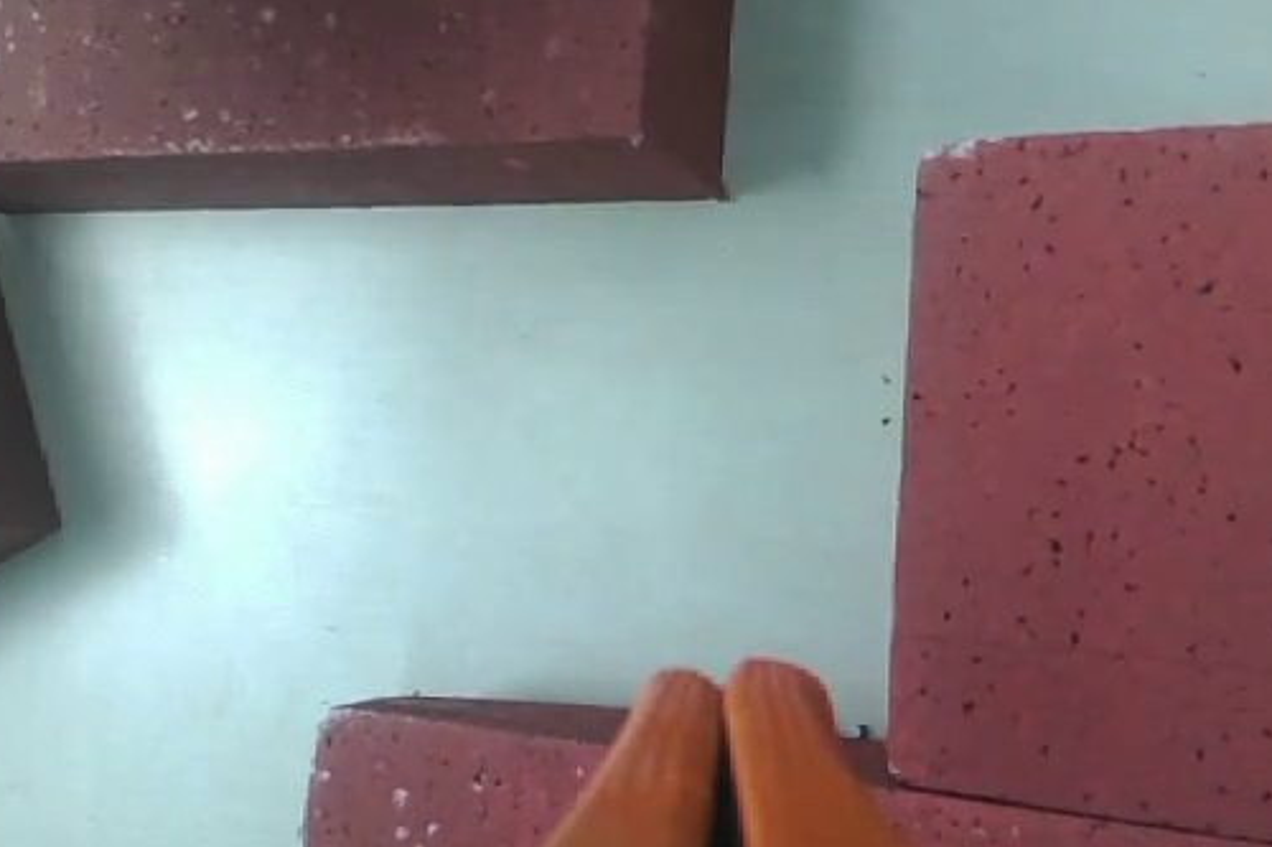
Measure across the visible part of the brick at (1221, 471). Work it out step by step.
True size ≈ 11.7 cm
Edge pixels: (1221, 130), (1221, 833)
Size in the image = 833 − 130 = 703 px
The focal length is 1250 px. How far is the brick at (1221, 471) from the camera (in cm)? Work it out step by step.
Depth = focal length × true size ÷ size in the image = 1250 × 11.7 ÷ 703 = 20.8 cm
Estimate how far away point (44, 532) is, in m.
0.37
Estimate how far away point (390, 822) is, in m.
0.26
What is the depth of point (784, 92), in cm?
30.1
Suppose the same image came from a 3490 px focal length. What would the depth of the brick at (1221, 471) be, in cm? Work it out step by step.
Depth = focal length × true size ÷ size in the image = 3490 × 11.7 ÷ 703 = 58.1 cm
